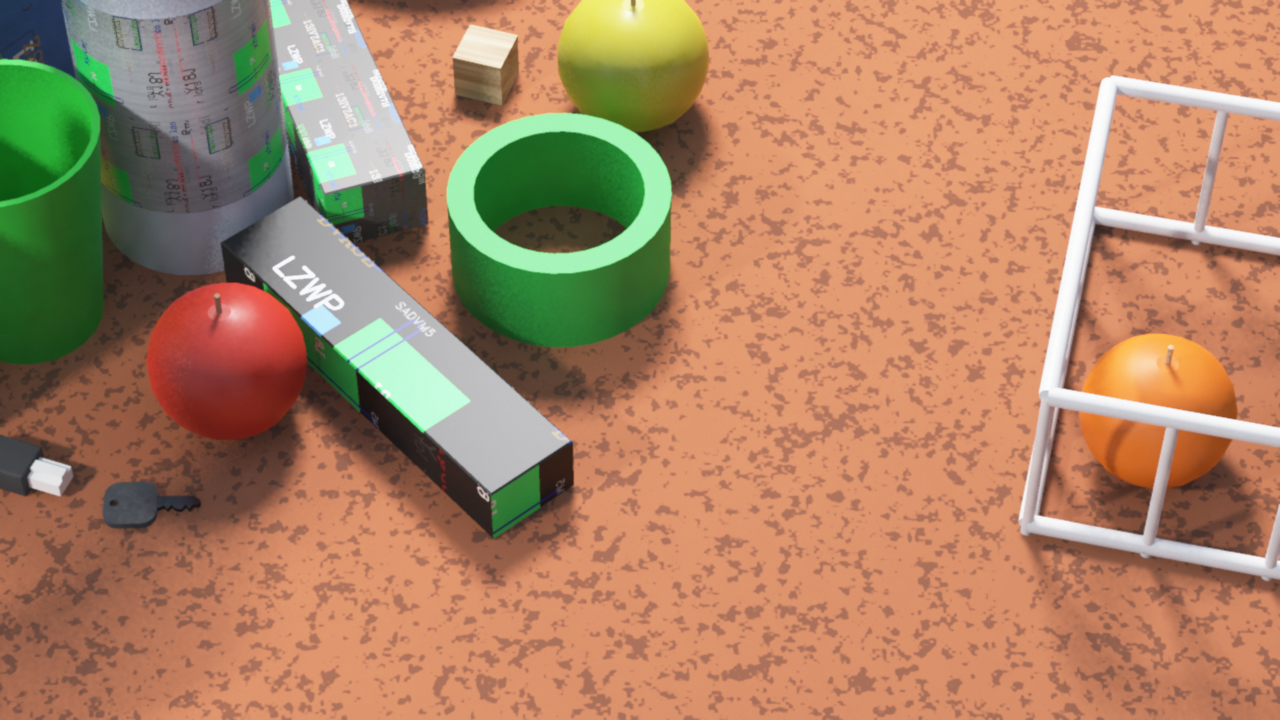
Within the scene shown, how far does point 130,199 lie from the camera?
1.309 metres

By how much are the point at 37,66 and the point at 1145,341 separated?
1.589 feet

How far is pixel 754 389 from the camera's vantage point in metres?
1.293

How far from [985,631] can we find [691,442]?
0.510 feet

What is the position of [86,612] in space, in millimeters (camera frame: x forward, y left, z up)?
(1212, 227, -104)

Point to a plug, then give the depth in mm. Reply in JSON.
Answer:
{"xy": [30, 469], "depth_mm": 1247}

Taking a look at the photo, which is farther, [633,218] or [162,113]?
[633,218]

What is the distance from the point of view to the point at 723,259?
4.410 ft

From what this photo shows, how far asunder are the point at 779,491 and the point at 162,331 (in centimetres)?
26.9

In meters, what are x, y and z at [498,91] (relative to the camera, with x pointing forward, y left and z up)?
(1.404, 0.067, 0.128)

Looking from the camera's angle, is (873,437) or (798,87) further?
(798,87)

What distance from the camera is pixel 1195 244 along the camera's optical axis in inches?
53.19

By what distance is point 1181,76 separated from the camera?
4.675 feet

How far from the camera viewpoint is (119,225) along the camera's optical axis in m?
1.331

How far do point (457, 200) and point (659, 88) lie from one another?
4.65 inches

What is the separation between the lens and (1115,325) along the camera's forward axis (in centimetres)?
131.8

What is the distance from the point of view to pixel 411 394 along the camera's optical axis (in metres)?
1.251

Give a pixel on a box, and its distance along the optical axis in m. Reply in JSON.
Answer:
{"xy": [405, 369], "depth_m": 1.260}
